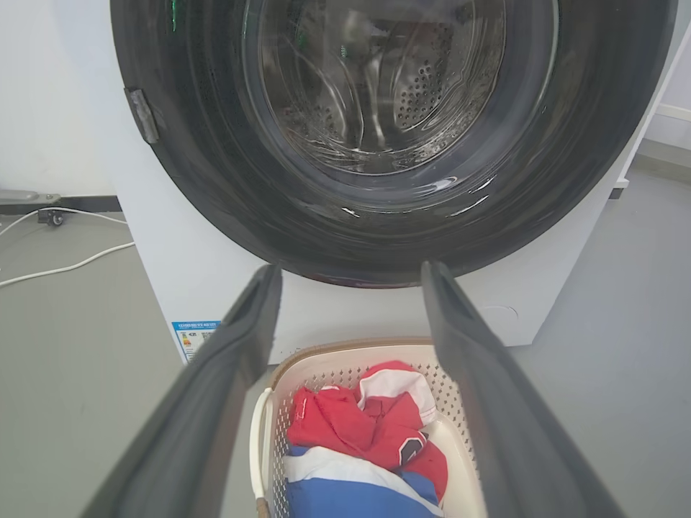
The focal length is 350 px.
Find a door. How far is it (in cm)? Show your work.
Pixel: (211, 180)
Edge pixels: (149, 144), (626, 144)
Apparent span = 626 − 149 = 477 px
True span ≈ 48.0 cm
Depth = focal length × true span ÷ apparent span = 350 × 48.0 ÷ 477 = 35.2 cm
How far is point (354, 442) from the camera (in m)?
0.421
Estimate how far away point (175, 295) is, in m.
0.470
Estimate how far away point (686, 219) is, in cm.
113.3
